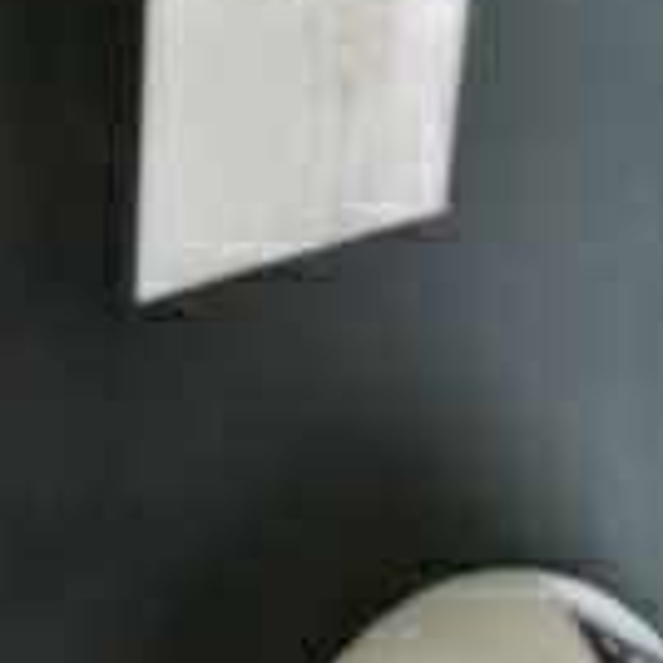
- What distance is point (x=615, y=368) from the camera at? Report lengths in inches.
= 5
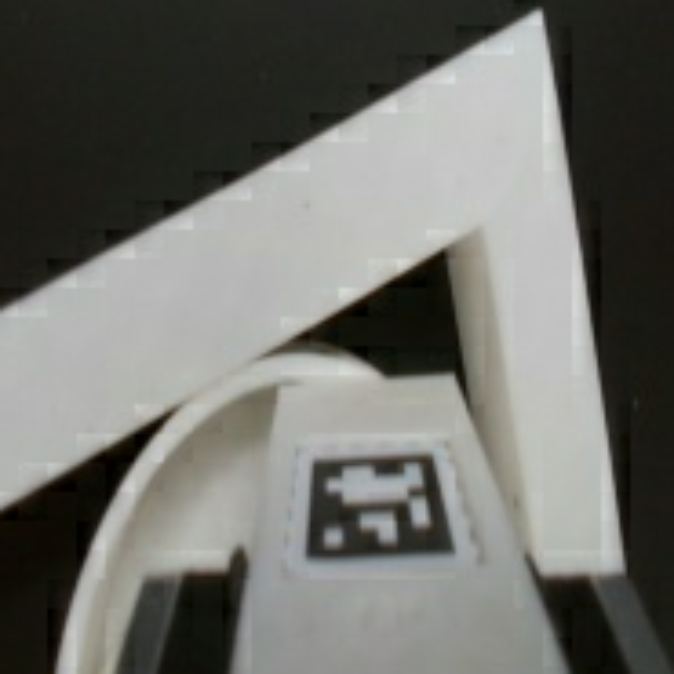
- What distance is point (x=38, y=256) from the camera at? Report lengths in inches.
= 6
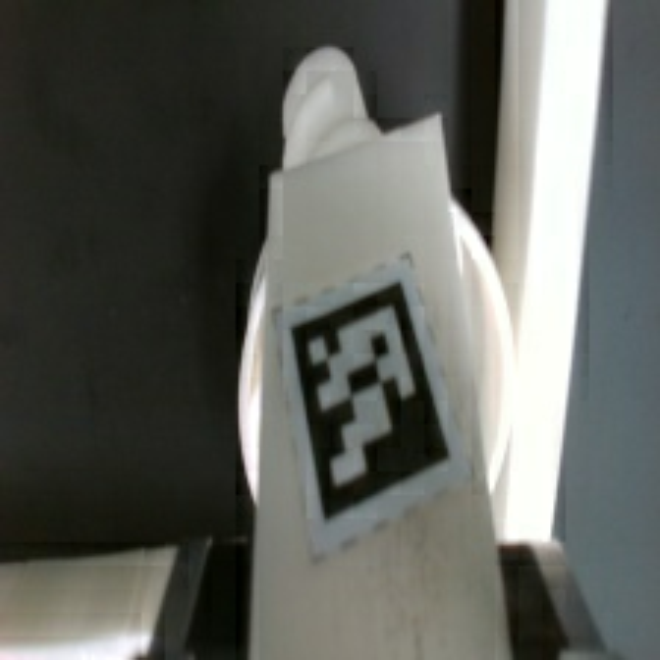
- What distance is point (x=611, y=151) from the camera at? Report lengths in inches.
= 7
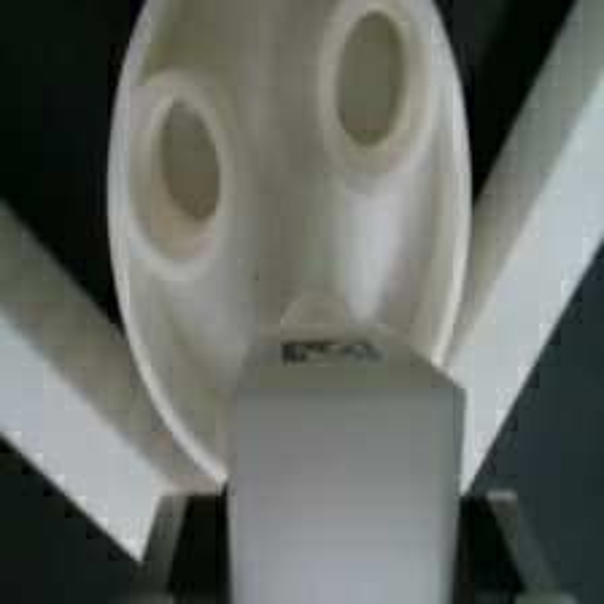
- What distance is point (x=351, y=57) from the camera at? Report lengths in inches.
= 5
